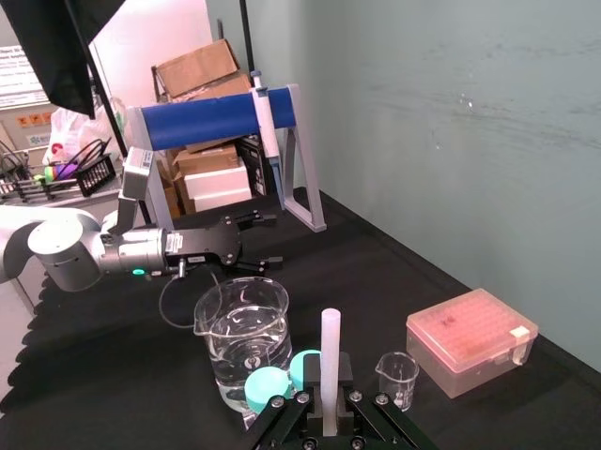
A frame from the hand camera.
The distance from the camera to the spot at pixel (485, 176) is 31.3 in.
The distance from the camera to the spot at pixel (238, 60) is 81.1 in.
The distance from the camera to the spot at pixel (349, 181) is 52.5 in.
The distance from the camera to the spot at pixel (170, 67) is 66.6 in.
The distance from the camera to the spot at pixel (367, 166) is 47.3 in.
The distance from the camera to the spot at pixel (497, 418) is 14.4 in.
